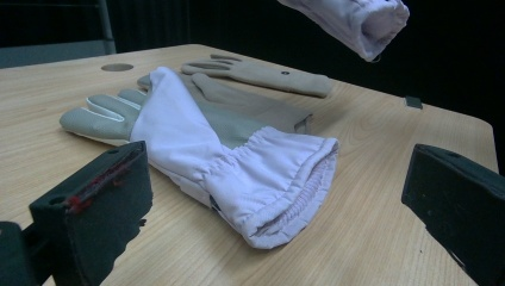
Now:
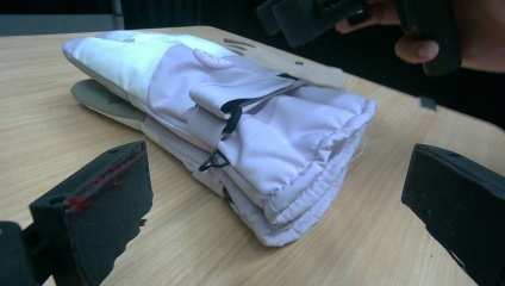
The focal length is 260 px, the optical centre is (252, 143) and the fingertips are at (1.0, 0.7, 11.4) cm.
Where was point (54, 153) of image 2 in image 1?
[45, 178]
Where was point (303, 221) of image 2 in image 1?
[291, 224]
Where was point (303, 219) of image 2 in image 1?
[291, 223]
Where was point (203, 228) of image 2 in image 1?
[197, 237]
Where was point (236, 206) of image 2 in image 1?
[225, 215]
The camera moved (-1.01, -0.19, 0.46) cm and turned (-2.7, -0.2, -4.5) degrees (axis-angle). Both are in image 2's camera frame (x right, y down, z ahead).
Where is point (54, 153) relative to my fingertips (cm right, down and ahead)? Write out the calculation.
Same point in image 1: (45, 178)
Lens distortion: small
Without the rotation = (45, 178) rotated by (2.7, 0.2, 4.5) degrees = (46, 149)
Shift in x = 46 - 54 = -8 px, too small to triangulate
Depth: about 18.7 cm
Right of the camera: about -14.5 cm
Down from the camera: about 0.7 cm
From the fingertips = (right, down, depth) - fingertips = (-14.5, 0.7, 18.7) - (1.0, 0.7, 11.4) = (-15.5, 0.0, 7.3) cm
Between the fingers? no
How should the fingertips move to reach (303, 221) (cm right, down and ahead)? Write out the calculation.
Same point in image 1: (291, 224)
Lens distortion: small
Without the rotation = (291, 224) rotated by (2.7, 0.2, 4.5) degrees = (285, 214)
Shift in x = 285 - 303 = -18 px
Pixels from centre = 285 - 252 = 33 px
Depth = (focal length * move right - pixels from centre * move ahead) / shift = (260 * (-1.01) - 33 * 0.46) / (-18) = (-262.6 - 15.18) / (-18) = -277.78 / (-18) = 15.4 cm
Right of the camera = (x - centre x) * depth / focal length = (303 - 252) * 15.4 / 260 = 3.0 cm
Down from the camera = (y - centre y) * depth / focal length = (221 - 143) * 15.4 / 260 = 4.6 cm
From the fingertips = (right, down, depth) - fingertips = (3.0, 4.6, 15.4) - (1.0, 0.7, 11.4) = (2.0, 3.9, 4.0) cm
Between the fingers? no
